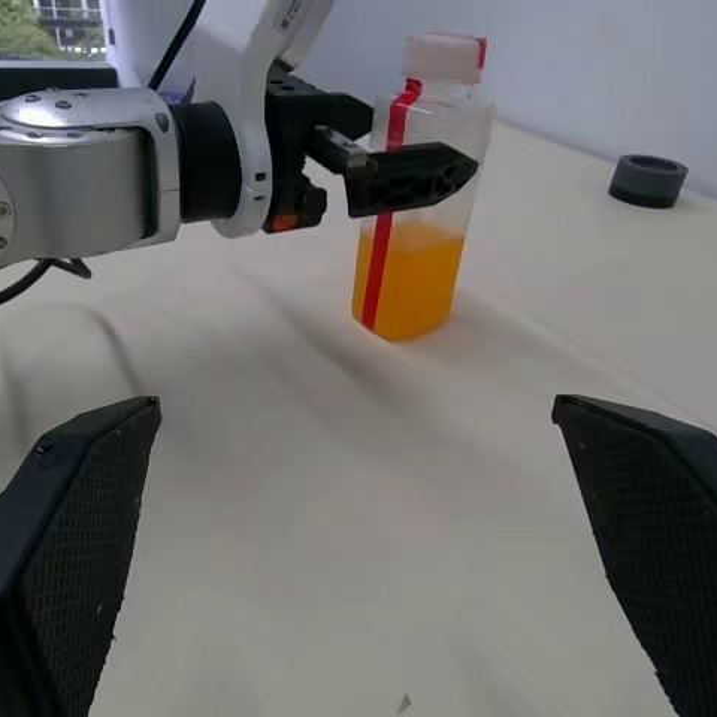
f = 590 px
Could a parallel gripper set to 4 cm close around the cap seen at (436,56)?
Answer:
yes
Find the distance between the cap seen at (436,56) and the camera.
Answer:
The depth is 26.6 cm.
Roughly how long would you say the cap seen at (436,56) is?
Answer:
Looks like 3.7 cm.
